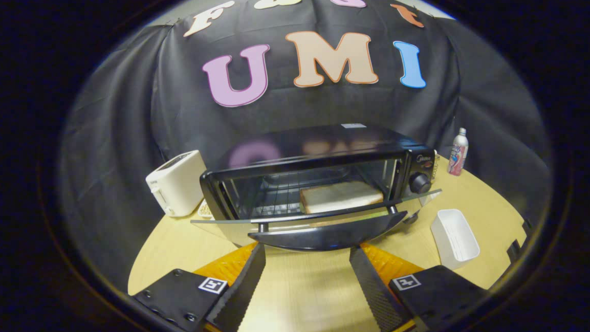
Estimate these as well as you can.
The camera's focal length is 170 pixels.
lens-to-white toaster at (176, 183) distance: 36.7 cm.
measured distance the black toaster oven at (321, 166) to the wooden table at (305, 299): 21.2 cm.
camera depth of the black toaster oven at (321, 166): 17.8 cm.
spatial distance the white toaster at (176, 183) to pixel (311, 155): 38.8 cm.
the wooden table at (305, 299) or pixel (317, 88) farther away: Pixel (317, 88).
